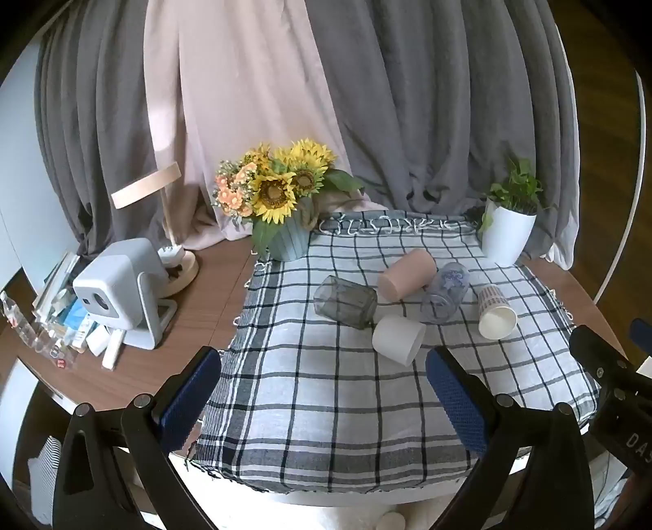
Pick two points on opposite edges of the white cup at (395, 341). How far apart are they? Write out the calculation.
True size ≈ 6.1 cm
Edges: (388, 358), (406, 318)
Size in pixels = √((406 − 388)² + (358 − 318)²) = 44 px
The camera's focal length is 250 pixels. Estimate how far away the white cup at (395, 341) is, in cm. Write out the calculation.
Depth = focal length × true size ÷ size in pixels = 250 × 6.1 ÷ 44 = 34.7 cm
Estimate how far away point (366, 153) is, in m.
0.601
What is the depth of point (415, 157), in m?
0.556
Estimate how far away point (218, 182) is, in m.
0.413
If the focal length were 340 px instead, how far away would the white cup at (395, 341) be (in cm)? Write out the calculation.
Depth = focal length × true size ÷ size in pixels = 340 × 6.1 ÷ 44 = 47.1 cm
